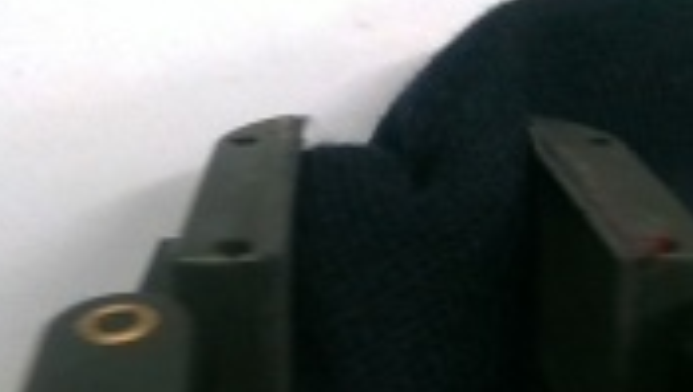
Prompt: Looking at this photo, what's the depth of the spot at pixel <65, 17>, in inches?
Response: 4.9 in.

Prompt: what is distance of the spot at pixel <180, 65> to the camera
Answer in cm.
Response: 12.3 cm.

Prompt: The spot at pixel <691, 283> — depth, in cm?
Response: 7.7 cm.

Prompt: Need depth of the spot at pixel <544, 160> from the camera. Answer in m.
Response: 0.097 m.

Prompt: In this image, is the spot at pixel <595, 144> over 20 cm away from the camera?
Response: No.

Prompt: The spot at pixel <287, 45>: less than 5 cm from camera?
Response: No.

